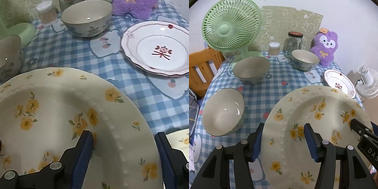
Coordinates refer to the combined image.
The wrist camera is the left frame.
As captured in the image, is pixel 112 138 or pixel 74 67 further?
pixel 74 67

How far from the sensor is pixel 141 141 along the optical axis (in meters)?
0.099

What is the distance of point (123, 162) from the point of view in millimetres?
95

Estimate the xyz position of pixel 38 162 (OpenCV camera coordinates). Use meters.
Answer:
(-0.054, 0.062, 0.133)

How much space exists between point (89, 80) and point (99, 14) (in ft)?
0.966

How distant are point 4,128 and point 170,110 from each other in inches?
9.48

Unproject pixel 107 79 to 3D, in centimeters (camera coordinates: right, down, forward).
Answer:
(2.5, -2.9, 30.2)

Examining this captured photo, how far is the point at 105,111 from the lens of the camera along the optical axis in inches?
4.69

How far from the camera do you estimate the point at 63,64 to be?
1.126 feet

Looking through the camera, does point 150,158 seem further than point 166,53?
No

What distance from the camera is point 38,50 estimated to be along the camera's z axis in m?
0.395

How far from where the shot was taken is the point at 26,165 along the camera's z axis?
133 mm

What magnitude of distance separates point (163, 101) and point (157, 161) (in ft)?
0.606

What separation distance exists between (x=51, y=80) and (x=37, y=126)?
0.048 metres

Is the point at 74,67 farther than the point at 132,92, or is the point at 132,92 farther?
the point at 74,67

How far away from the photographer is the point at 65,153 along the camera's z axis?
0.090 metres

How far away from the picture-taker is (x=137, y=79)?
0.288 m
